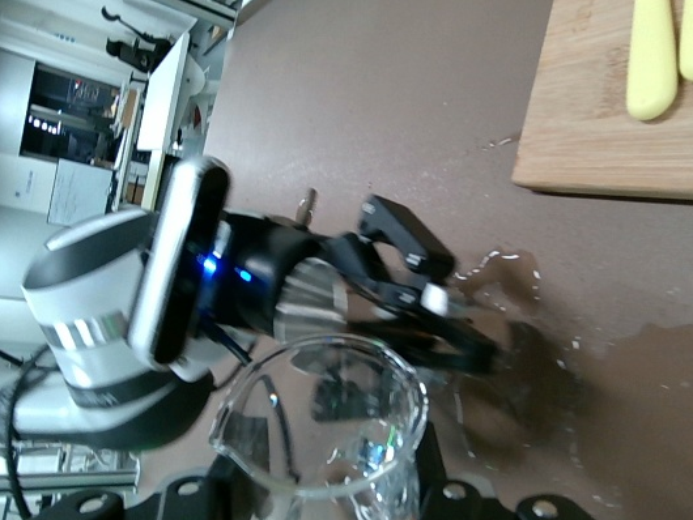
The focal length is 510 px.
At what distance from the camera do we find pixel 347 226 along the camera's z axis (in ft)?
1.68

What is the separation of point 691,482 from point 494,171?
20.8 centimetres

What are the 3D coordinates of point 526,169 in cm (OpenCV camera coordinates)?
(10.4, -5.3, 28.7)

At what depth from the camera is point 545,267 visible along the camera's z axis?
0.930ft

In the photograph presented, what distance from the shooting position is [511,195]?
318 millimetres

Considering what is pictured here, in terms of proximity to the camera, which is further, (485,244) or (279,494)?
(485,244)

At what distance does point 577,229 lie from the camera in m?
0.27

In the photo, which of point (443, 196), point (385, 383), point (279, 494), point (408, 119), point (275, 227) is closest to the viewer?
point (279, 494)

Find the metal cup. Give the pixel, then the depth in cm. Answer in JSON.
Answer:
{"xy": [301, 302], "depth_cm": 21.8}

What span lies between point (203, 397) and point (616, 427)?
0.22 m

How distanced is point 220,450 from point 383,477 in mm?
44

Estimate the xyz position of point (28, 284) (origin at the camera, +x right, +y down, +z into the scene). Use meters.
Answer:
(-0.152, 0.012, 0.248)

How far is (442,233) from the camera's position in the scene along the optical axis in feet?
1.23

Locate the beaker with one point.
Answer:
(322, 431)

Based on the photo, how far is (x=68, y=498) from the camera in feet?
0.37

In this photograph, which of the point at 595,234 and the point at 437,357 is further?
the point at 595,234

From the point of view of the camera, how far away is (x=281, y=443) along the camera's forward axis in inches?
5.84

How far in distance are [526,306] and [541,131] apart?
101 mm

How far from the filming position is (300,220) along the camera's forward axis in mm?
613
